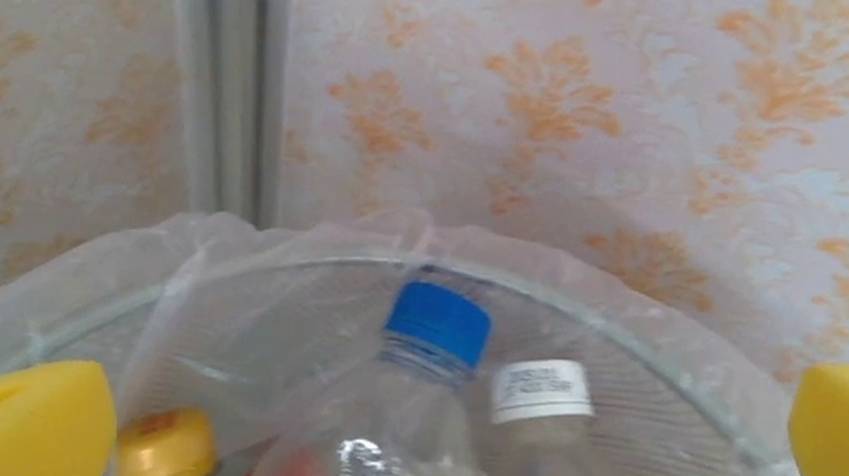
### Need the white cap seen at [529, 388]'s length.
a) 1.1 inches
b) 1.9 inches
a)

### Hey, how wide's the white cap seen at [529, 388]?
0.6 inches

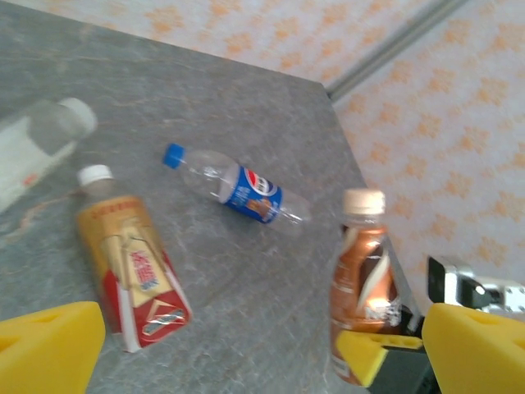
### Need the Pepsi bottle seen at [212, 174]'s length.
a) 9.0 inches
b) 4.7 inches
c) 1.3 inches
d) 2.5 inches
a)

### Hey, how wide's the Pepsi bottle seen at [212, 174]?
a) 3.9 inches
b) 0.7 inches
c) 2.2 inches
d) 1.2 inches
c)

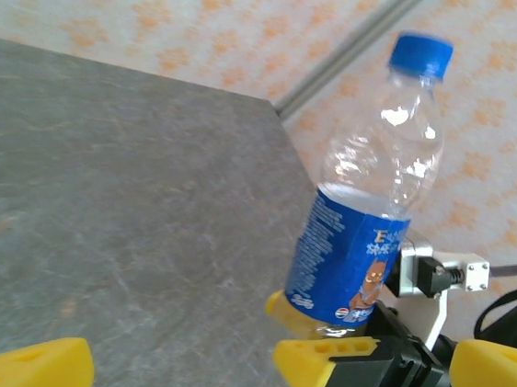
### Need the bottle seen at [382, 160]'s length.
a) 3.4 inches
b) 7.2 inches
c) 5.0 inches
d) 2.4 inches
b)

### Hey, how wide's the bottle seen at [382, 160]?
a) 2.2 inches
b) 4.4 inches
a)

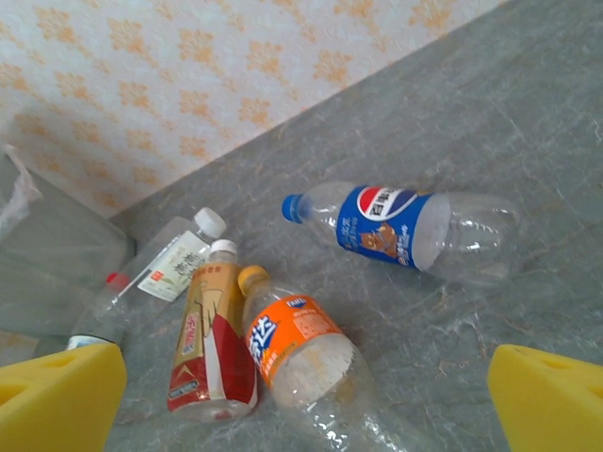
### Hey, how wide's the blue-labelled bottle seen at [462, 237]?
a) 2.3 inches
b) 1.2 inches
a)

